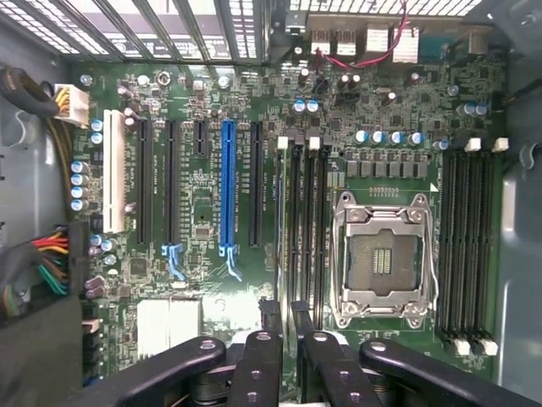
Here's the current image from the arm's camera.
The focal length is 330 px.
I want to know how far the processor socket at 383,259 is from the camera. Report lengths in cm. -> 25.0 centimetres.
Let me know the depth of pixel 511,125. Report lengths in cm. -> 24.4 centimetres.
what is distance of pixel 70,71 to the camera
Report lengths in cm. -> 24.2 centimetres.
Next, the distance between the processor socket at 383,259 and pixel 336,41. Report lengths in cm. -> 16.0 centimetres.
